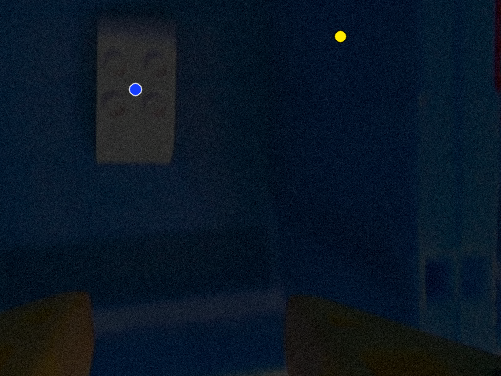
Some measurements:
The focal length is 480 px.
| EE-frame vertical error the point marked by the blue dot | 0.6 cm up. |
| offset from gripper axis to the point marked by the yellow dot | 4.7 cm right, then 3.5 cm up. |
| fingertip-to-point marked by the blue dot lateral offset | 2.2 cm left. |
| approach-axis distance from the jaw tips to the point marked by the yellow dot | 8.2 cm. |
